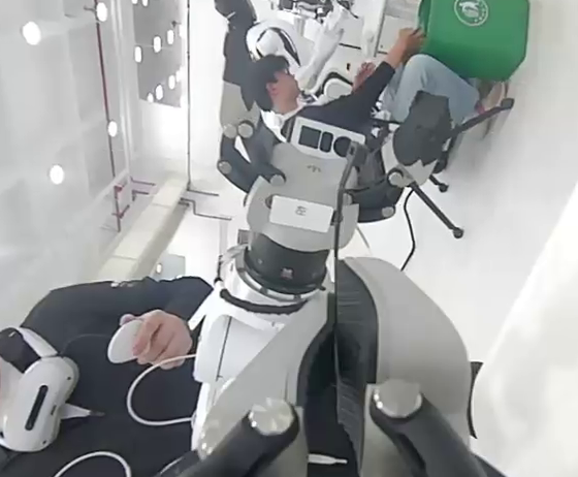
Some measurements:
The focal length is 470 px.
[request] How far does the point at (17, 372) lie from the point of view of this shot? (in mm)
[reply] 754 millimeters
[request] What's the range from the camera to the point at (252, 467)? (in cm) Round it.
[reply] 7 centimeters
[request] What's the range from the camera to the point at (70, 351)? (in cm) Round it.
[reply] 78 centimeters
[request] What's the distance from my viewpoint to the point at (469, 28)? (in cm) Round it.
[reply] 203 centimeters
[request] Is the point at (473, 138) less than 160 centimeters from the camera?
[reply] No
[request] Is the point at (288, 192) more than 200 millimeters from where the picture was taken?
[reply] Yes
